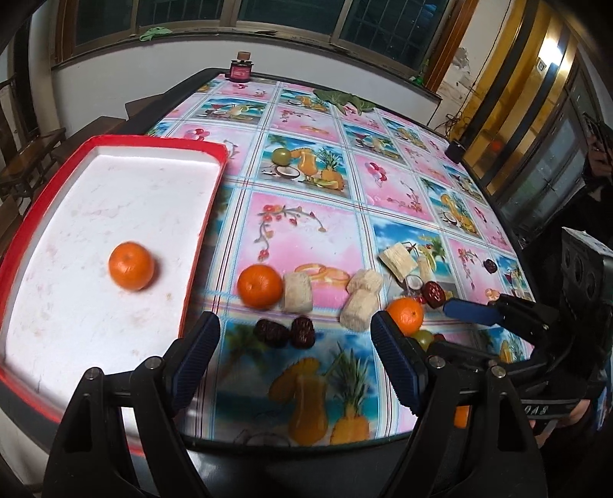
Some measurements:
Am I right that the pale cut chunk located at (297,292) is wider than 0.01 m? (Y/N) Y
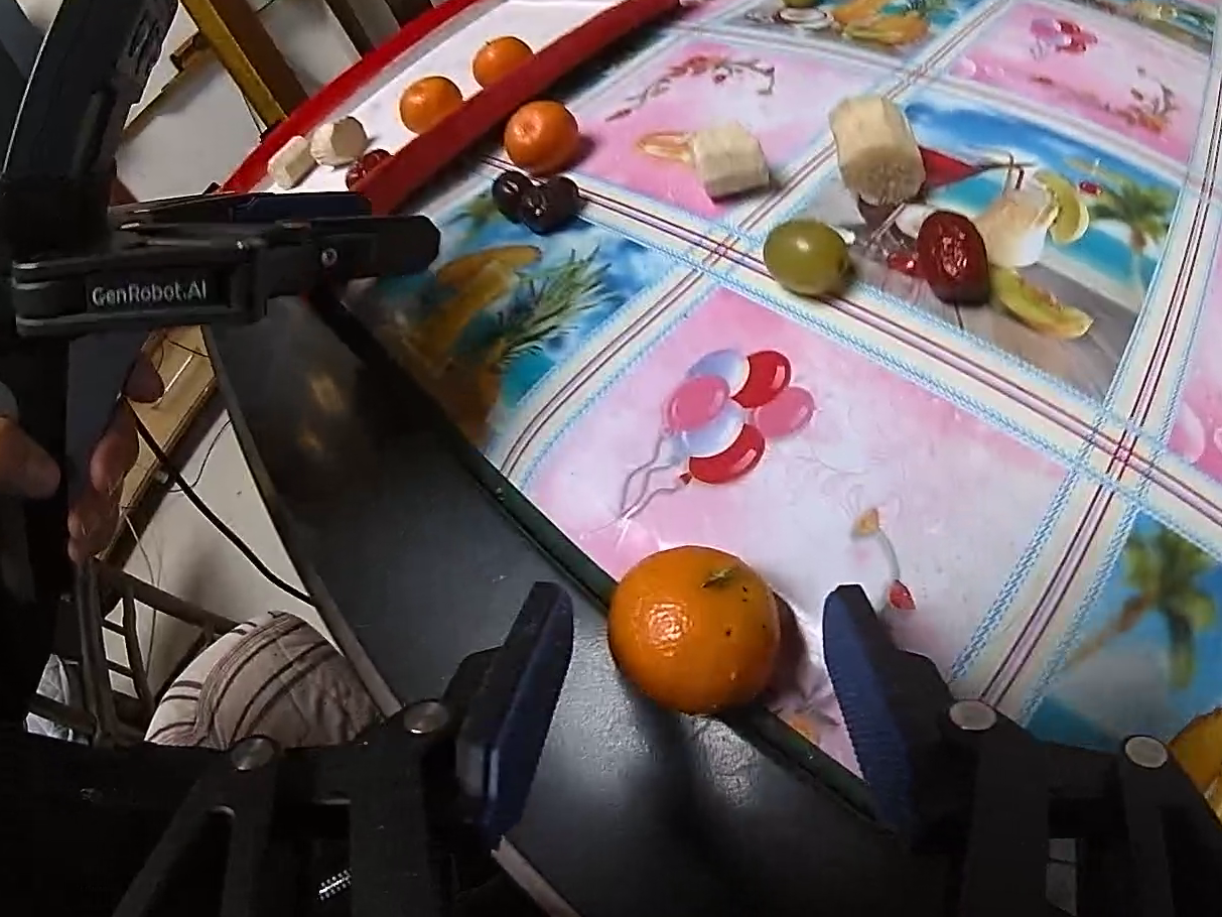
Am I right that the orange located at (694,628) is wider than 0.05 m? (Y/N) N
